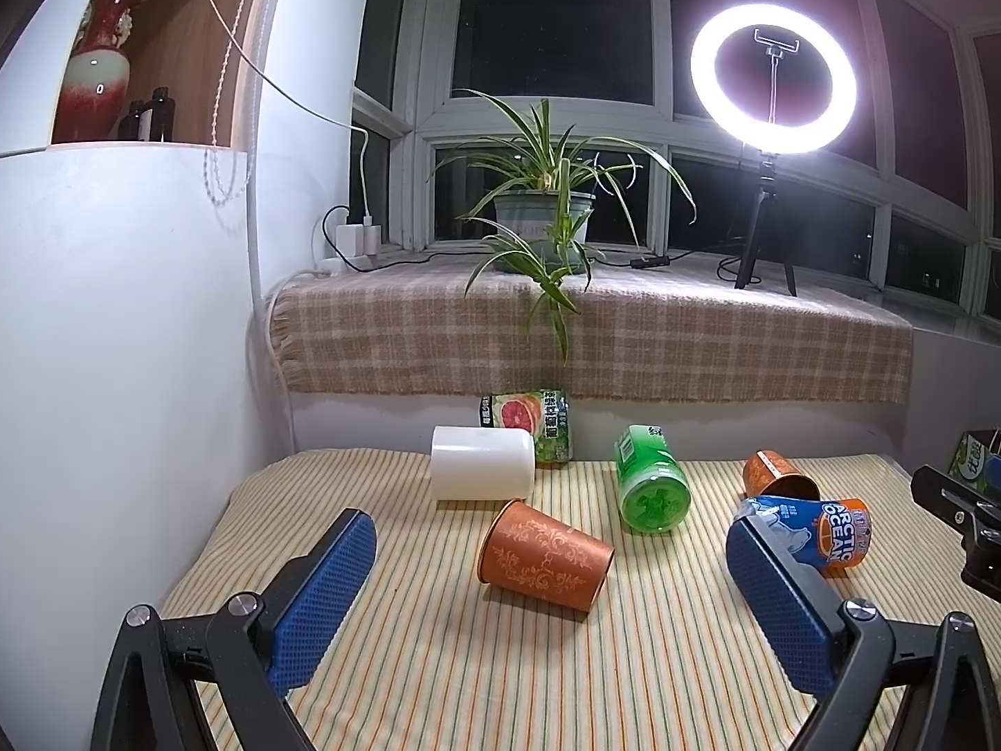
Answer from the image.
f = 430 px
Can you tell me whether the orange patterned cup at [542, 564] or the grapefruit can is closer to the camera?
orange patterned cup
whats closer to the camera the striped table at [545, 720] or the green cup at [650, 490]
striped table
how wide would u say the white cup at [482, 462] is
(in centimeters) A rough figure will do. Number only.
10
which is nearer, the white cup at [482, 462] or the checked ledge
white cup
